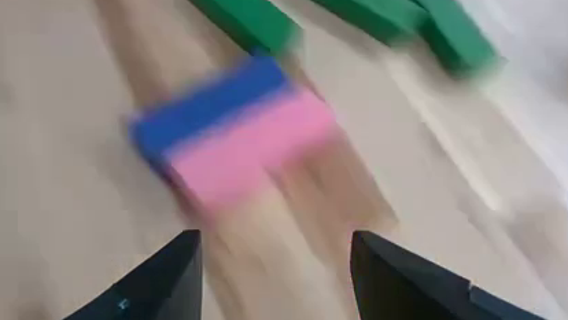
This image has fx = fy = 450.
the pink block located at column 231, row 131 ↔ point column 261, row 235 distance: 4.6 cm
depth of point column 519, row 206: 21.6 cm
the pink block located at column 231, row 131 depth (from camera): 18.9 cm
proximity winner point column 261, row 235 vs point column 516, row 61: Point column 261, row 235
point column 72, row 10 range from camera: 22.5 cm
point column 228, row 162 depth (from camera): 18.2 cm
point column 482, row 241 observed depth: 20.3 cm
